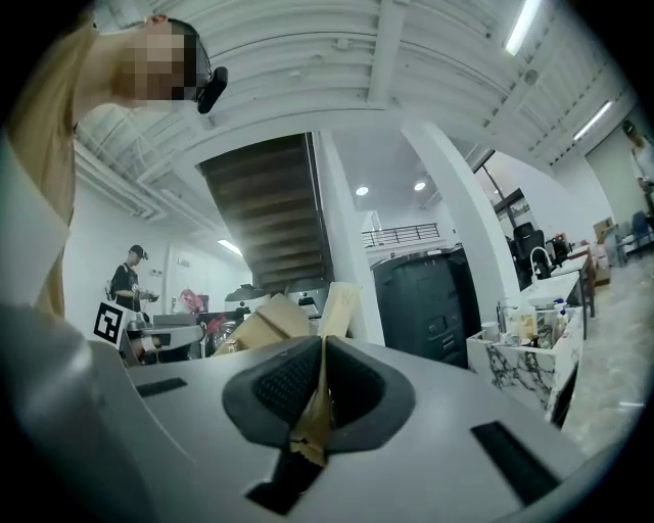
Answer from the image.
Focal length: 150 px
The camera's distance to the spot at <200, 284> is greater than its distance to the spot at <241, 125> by 1.7 meters.
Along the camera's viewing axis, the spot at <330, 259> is 2.8 meters out.
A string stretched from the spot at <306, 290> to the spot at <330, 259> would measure 1.2 meters.
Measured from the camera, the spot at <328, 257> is 2.7 meters away.
